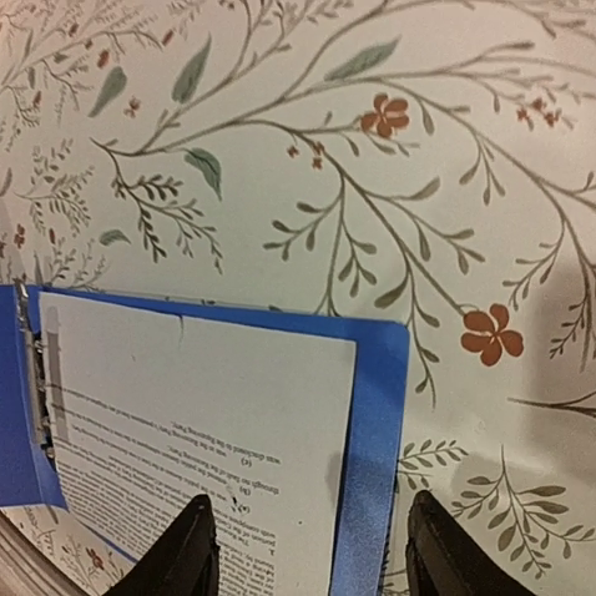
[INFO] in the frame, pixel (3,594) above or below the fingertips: below
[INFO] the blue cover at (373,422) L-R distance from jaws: 2.1 cm to the right
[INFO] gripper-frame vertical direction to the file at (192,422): down
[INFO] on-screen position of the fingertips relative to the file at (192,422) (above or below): below
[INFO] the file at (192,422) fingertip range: 9.2 cm
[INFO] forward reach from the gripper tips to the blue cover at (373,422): 4.2 cm
